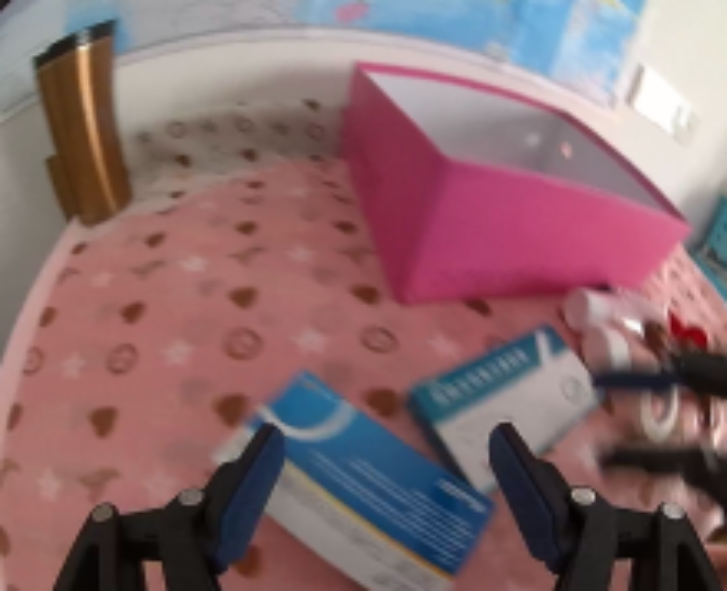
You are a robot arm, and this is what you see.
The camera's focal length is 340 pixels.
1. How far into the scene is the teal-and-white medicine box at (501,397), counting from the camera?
0.155 metres
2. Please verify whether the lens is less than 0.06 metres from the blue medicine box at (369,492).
nope
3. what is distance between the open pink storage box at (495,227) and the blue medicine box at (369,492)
0.147 metres
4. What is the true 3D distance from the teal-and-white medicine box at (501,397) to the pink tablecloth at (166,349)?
0.185 metres
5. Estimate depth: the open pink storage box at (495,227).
0.175 metres
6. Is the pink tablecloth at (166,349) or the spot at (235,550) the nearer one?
the spot at (235,550)
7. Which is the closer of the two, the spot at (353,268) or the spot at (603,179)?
the spot at (353,268)
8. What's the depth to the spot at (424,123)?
0.345 metres
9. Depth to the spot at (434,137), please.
0.361 metres
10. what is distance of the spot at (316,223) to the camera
0.262 metres
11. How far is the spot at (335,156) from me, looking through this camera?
0.361 metres
